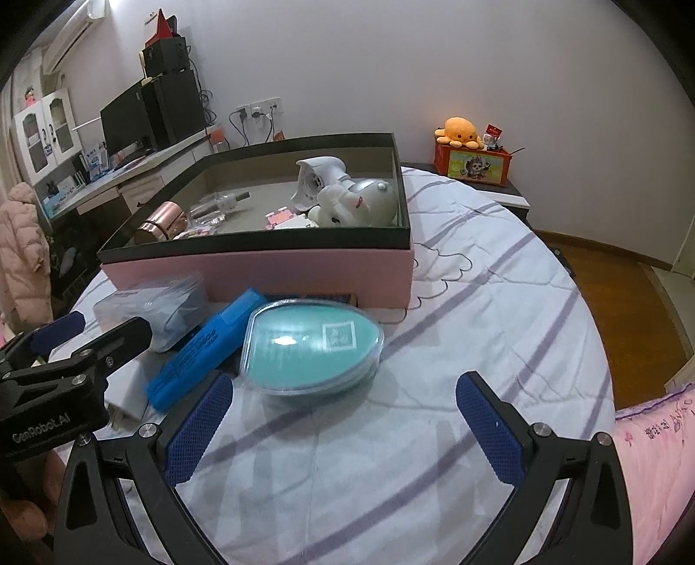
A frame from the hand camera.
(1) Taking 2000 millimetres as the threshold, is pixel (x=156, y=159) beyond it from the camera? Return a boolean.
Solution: False
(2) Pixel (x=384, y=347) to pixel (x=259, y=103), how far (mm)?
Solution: They're about 1389 millimetres apart.
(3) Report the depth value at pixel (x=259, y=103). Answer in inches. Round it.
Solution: I'd say 40 inches.
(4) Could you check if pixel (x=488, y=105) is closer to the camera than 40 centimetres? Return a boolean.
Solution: False
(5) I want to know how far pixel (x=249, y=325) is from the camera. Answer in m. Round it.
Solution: 0.14 metres, roughly.
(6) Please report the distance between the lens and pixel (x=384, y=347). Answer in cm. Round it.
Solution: It's about 15 centimetres away.
